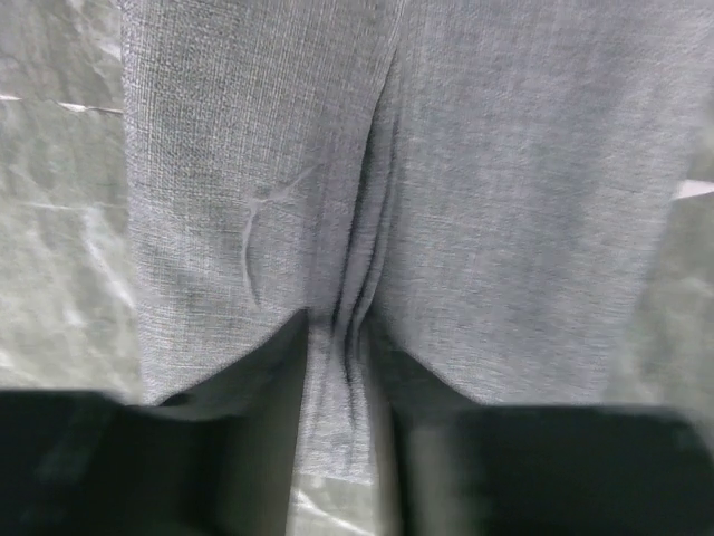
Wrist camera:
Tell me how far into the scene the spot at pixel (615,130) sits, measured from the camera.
approximately 0.123 m
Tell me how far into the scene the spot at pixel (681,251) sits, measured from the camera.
approximately 0.138 m
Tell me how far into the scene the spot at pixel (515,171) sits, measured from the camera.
approximately 0.131 m
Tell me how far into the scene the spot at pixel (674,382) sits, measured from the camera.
approximately 0.155 m
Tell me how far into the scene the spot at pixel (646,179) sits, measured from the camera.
approximately 0.126 m
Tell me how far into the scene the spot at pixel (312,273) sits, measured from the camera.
approximately 0.146 m
